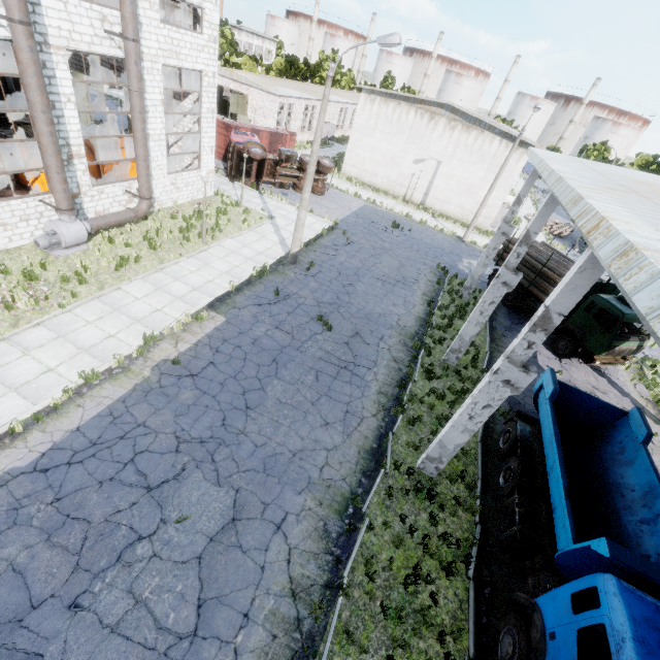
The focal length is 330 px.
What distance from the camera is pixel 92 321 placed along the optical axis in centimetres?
1164

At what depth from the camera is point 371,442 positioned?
35.1 feet

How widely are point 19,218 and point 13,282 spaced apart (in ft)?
10.4

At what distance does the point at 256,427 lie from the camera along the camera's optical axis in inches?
396

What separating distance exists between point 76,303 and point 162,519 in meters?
8.60

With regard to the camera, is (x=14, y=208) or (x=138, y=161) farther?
(x=138, y=161)

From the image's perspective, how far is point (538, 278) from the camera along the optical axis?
61.2 ft

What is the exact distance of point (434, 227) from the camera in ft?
97.6

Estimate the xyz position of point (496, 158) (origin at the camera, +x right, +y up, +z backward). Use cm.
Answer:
(1498, 1544, -2967)

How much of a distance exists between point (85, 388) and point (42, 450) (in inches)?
77.8

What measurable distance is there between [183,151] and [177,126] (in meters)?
1.40

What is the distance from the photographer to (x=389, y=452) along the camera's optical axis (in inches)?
410

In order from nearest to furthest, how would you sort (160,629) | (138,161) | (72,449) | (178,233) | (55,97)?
1. (160,629)
2. (72,449)
3. (55,97)
4. (138,161)
5. (178,233)

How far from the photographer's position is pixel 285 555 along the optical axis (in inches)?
304

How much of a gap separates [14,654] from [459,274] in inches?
968

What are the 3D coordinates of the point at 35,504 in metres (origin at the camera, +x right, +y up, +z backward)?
(-6.48, -3.85, -7.27)

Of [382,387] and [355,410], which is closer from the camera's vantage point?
[355,410]

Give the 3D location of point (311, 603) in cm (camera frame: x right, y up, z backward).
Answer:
(-39, -594, -716)

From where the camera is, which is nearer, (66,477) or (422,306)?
(66,477)

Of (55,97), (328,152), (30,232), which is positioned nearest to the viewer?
(55,97)

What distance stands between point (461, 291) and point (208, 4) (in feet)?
66.1

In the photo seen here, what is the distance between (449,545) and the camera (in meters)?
8.70

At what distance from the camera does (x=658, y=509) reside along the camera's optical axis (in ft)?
26.4
